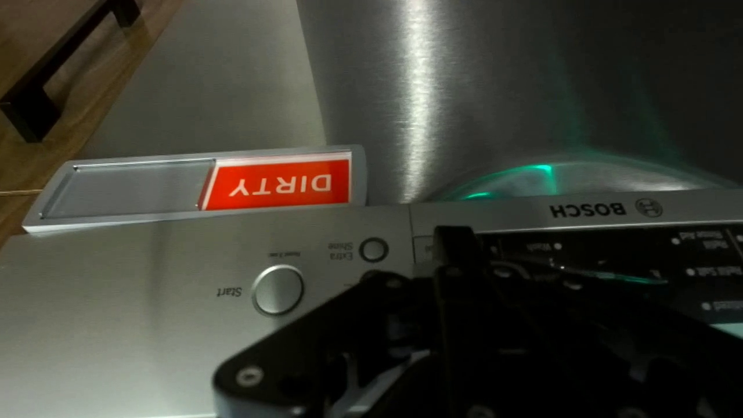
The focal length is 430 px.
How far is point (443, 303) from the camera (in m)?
0.105
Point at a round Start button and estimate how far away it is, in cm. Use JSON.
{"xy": [277, 290], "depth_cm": 18.2}
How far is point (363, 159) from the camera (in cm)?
24.2
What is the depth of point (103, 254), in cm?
20.1
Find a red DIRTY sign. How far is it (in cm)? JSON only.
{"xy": [279, 183], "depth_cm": 23.3}
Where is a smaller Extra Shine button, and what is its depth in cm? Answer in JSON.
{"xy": [374, 249], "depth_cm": 19.1}
